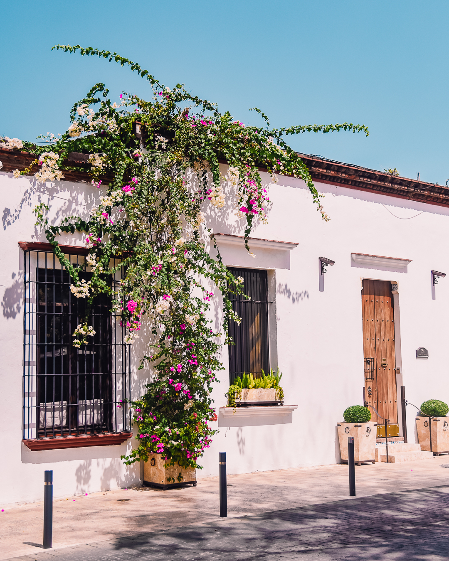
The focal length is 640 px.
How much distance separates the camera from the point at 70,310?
898cm

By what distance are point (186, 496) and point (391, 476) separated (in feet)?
12.0

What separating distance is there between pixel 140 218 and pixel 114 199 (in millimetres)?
565

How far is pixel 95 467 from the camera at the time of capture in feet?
28.8

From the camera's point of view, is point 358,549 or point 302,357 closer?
point 358,549

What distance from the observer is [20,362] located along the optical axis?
835 cm

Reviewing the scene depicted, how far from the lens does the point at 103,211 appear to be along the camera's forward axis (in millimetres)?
9180

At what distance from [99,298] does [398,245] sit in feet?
22.3

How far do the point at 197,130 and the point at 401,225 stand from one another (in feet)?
17.8

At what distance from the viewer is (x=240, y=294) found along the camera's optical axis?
11.2 metres

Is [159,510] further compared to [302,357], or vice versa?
[302,357]

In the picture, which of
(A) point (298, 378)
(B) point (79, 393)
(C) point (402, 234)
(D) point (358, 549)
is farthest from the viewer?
(C) point (402, 234)

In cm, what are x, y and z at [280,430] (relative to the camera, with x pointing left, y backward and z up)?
(-96, -1090, -255)

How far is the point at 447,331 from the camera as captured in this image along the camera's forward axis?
13.8 meters

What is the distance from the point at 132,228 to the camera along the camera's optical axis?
9422 mm

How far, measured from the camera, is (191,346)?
930cm

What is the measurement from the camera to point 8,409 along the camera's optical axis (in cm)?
818

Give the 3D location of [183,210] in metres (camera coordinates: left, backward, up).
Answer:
(0.64, -10.10, 1.10)

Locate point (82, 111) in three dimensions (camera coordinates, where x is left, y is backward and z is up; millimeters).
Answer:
(2066, -9305, 2458)

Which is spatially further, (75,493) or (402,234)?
(402,234)

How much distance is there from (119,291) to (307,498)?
376cm

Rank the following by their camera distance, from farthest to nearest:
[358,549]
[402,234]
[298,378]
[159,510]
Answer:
[402,234] → [298,378] → [159,510] → [358,549]

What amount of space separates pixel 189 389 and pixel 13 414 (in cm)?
245
